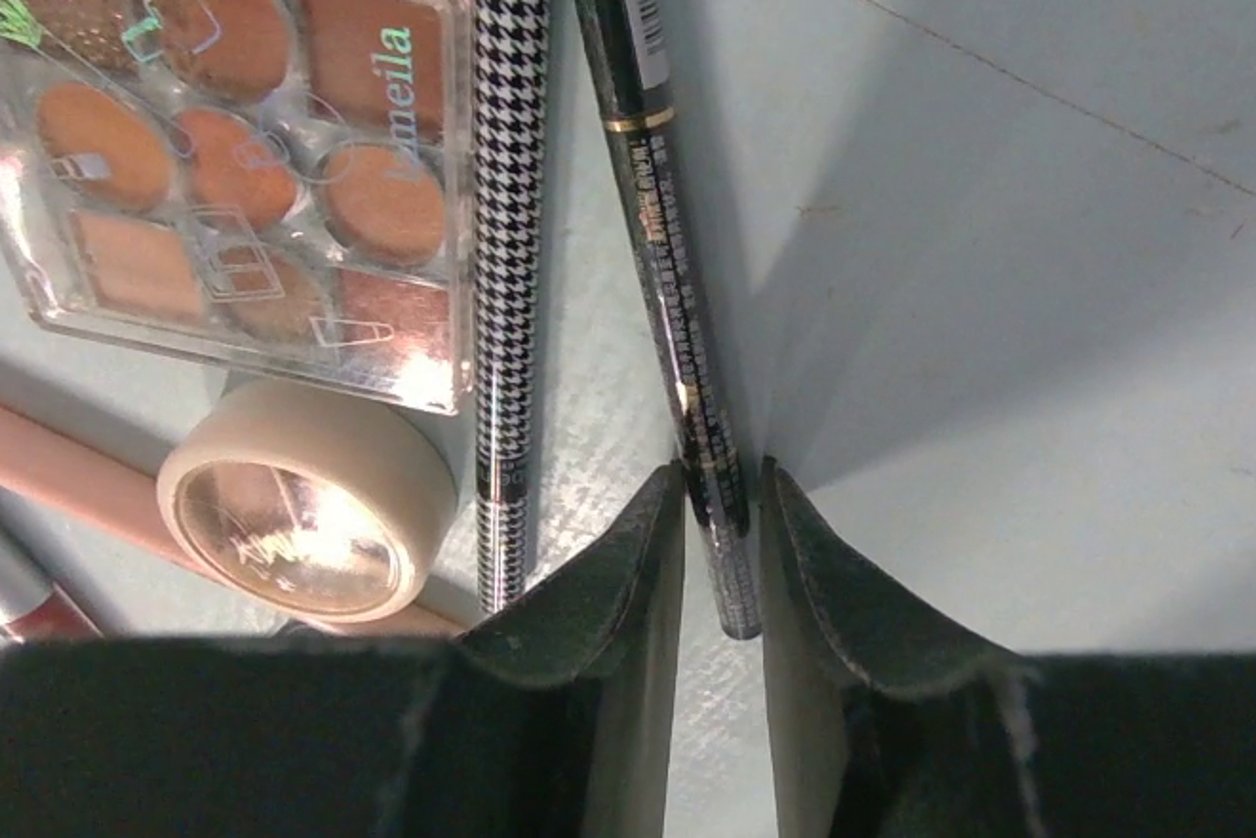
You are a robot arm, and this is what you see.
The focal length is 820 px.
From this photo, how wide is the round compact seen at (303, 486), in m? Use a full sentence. A grasp on the round compact seen at (303, 486) requires a jaw opening of about 0.045 meters.
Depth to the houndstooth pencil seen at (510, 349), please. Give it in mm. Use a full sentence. The depth of the houndstooth pencil seen at (510, 349) is 130 millimeters.
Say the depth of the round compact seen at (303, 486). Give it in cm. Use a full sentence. The z-distance from the camera to the round compact seen at (303, 486) is 14.2 centimeters.
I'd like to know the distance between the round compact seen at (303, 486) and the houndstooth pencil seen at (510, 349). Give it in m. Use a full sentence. A straight line from the round compact seen at (303, 486) to the houndstooth pencil seen at (510, 349) would be 0.048 meters long.
